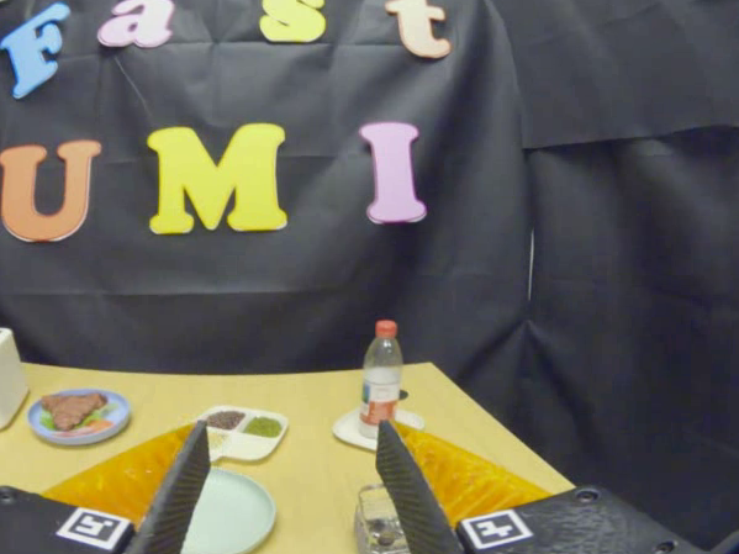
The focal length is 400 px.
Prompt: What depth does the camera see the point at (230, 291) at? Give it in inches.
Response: Around 38.0 inches

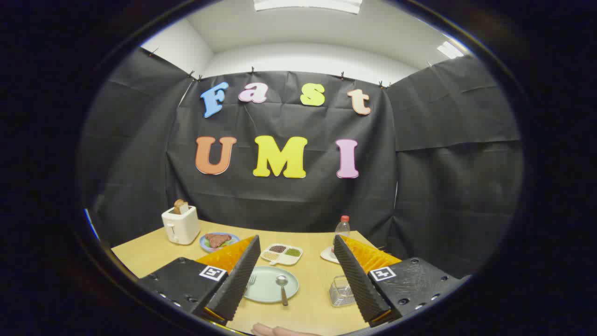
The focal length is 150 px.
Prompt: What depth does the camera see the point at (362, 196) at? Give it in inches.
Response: Around 39.8 inches

